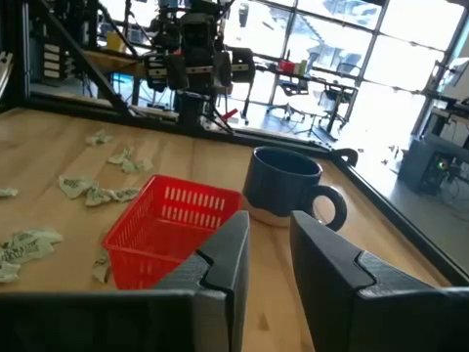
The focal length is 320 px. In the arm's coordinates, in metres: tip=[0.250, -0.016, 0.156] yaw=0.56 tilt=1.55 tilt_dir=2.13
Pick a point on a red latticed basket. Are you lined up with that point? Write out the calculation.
Red latticed basket: pixel (180, 209)
Going straight down, the gripper lands: below the image
Offset right in the image ≈ -0.069 m
Offset up in the image ≈ 0.257 m
Image right, in the arm's axes = (cos(yaw), sin(yaw)) = (cos(0.56), sin(0.56)) = (0.847, 0.531)
Image up, in the arm's axes = (-sin(yaw), cos(yaw)) = (-0.531, 0.847)
Move = offset right * image right + offset up * image up = -0.069 * (0.847, 0.531) + 0.257 * (-0.531, 0.847) = (-0.195, 0.181) m
New position = tip + move = (0.250, -0.016) + (-0.195, 0.181) = (0.055, 0.165) m
Distance to move = sqrt((-0.195)^2 + 0.181^2) = 0.266 m
Lined up (within 0.02 m)? 0.266 >= 0.02, so no
